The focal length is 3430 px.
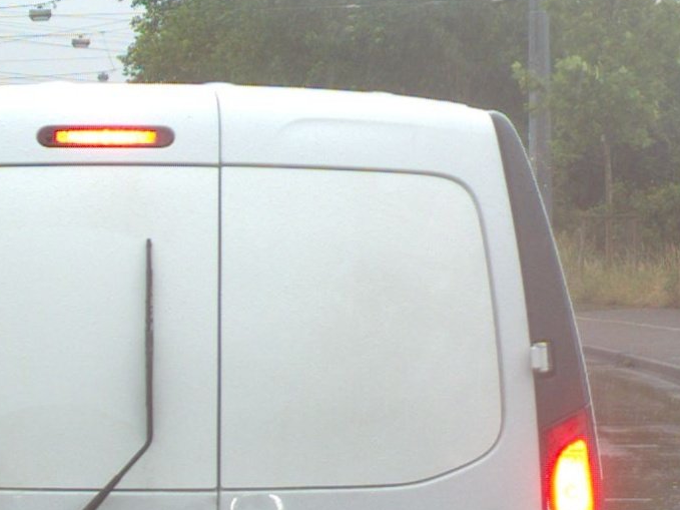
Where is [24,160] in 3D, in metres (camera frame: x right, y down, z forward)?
(-0.54, -0.16, 5.86)

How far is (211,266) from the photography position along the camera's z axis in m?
5.81

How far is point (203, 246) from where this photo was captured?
19.1 ft

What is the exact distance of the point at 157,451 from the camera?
5769 millimetres

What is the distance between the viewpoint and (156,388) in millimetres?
5768

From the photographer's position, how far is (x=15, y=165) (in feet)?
19.2

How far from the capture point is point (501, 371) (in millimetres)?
5852

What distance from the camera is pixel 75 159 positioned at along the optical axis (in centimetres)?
582

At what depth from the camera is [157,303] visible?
5767 mm

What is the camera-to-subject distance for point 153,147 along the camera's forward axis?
5855 millimetres

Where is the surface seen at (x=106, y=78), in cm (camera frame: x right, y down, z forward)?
(-39, -29, 579)
